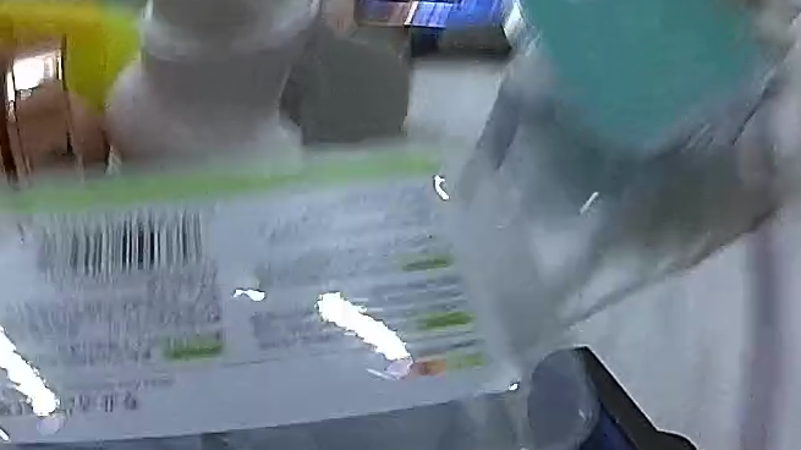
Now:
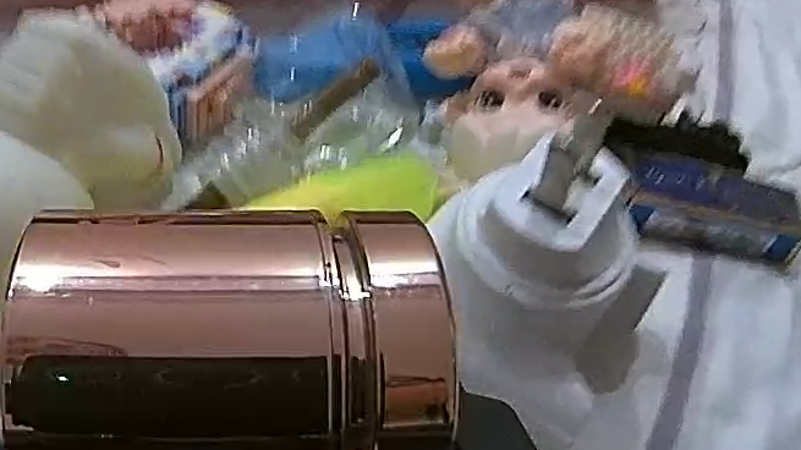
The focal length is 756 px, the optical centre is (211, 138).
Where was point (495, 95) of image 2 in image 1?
out of view
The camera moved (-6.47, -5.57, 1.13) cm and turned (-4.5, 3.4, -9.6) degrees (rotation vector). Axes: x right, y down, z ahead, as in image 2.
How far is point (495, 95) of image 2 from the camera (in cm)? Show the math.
Same point in image 1: out of view, so can't triangulate
Estimated depth ≈ 18.0 cm
